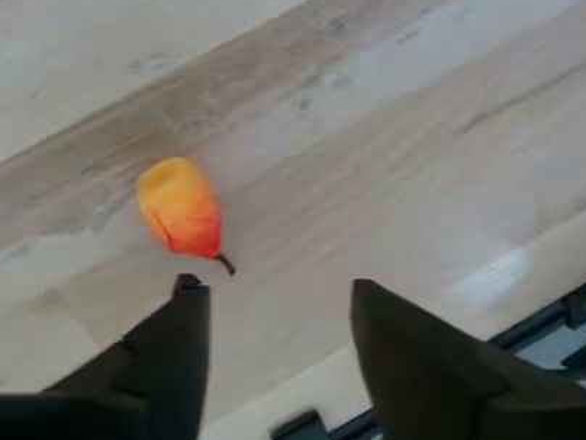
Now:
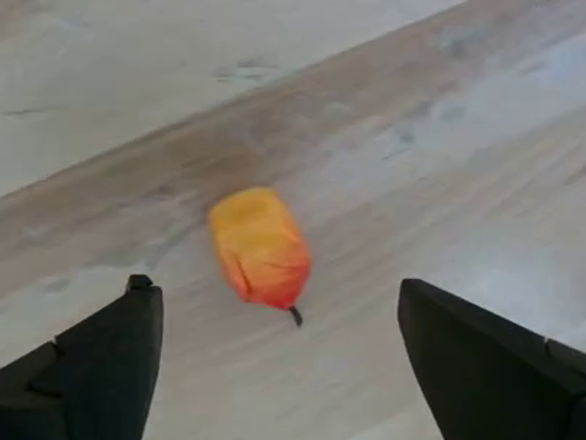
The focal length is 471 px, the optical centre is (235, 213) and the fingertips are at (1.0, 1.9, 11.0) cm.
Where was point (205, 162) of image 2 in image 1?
[130, 140]
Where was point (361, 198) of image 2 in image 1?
[272, 160]
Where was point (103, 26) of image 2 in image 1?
[30, 37]
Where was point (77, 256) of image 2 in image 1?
[34, 226]
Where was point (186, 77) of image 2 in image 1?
[105, 71]
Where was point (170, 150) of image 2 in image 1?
[99, 132]
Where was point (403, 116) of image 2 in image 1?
[298, 87]
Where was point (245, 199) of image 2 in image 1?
[162, 167]
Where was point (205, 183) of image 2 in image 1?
[133, 157]
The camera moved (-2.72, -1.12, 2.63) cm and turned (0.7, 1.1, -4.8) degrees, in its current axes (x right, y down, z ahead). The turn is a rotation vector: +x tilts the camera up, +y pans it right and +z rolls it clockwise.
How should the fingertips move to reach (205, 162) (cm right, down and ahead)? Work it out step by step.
In image 1: (130, 140)
Lens distortion: small
Corrected for the turn = (130, 140) rotated by (-0.7, -1.1, 4.8) degrees = (127, 137)
Parallax in x = 127 - 205 = -78 px
Pixels from centre = 127 - 235 = -108 px
Depth = (focal length × move right - pixels from centre × move ahead) / parallax = (471 × (-2.72) - (-108) × 2.63) / (-78) = (-1281.12 - (-284.04)) / (-78) = -997.08 / (-78) = 12.8 cm
Right of the camera = (x - centre x) × depth / focal length = (205 - 235) × 12.8 / 471 = -0.8 cm
Down from the camera = (y - centre y) × depth / focal length = (162 - 213) × 12.8 / 471 = -1.4 cm
Offset = (right, down, depth) - fingertips = (-0.8, -1.4, 12.8) - (1.0, 1.9, 11.0) = (-1.8, -3.3, 1.8) cm
Would closing now pinch that exact spot? no
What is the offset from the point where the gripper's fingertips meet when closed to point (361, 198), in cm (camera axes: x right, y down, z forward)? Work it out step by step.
In image 1: (272, 160)
Lens distortion: small
Corrected for the turn = (272, 160) rotated by (-0.7, -1.1, 4.8) degrees = (267, 169)
Parallax in x = 267 - 361 = -94 px
Pixels from centre = 267 - 235 = 32 px
Depth = (focal length × move right - pixels from centre × move ahead) / parallax = (471 × (-2.72) - 32 × 2.63) / (-94) = (-1281.12 - 84.16) / (-94) = -1365.28 / (-94) = 14.5 cm
Right of the camera = (x - centre x) × depth / focal length = (361 - 235) × 14.5 / 471 = 3.9 cm
Down from the camera = (y - centre y) × depth / focal length = (198 - 213) × 14.5 / 471 = -0.5 cm
Offset = (right, down, depth) - fingertips = (3.9, -0.5, 14.5) - (1.0, 1.9, 11.0) = (2.9, -2.4, 3.5) cm
Would closing now pinch that exact spot? no
